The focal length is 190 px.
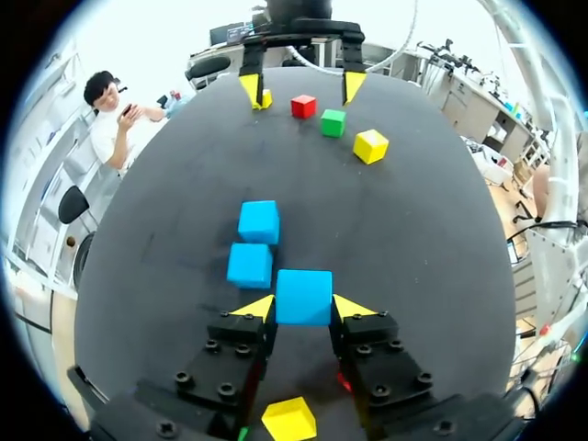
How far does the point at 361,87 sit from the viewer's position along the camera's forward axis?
36.9 centimetres

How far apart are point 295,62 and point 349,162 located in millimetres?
2100

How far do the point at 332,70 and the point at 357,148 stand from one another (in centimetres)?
43.1

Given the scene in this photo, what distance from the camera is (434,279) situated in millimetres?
156

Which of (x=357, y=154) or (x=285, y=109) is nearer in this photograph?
(x=357, y=154)

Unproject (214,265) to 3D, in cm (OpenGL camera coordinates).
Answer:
(-8.6, -4.0, -17.2)

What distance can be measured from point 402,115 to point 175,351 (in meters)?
0.505

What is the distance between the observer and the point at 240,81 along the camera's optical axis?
42.5 cm

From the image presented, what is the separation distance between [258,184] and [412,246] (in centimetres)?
18.4

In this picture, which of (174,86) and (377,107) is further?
(174,86)

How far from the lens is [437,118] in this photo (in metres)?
0.313

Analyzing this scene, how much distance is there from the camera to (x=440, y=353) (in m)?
0.119

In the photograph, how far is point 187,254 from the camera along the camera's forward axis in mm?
178

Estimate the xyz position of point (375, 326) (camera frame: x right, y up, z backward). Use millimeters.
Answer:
(30, -42, -67)

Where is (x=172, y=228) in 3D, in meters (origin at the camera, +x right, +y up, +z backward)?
(-0.156, -0.004, -0.194)

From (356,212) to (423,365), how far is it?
17.2cm

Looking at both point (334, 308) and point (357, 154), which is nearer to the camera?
point (334, 308)

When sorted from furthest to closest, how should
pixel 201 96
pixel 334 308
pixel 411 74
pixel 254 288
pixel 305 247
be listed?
1. pixel 411 74
2. pixel 201 96
3. pixel 305 247
4. pixel 254 288
5. pixel 334 308

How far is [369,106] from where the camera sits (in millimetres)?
316

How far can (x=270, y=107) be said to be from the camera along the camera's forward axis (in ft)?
1.035

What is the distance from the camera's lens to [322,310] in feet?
0.309

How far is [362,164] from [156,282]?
11.15 inches

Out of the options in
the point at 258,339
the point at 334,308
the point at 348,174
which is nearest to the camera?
the point at 258,339
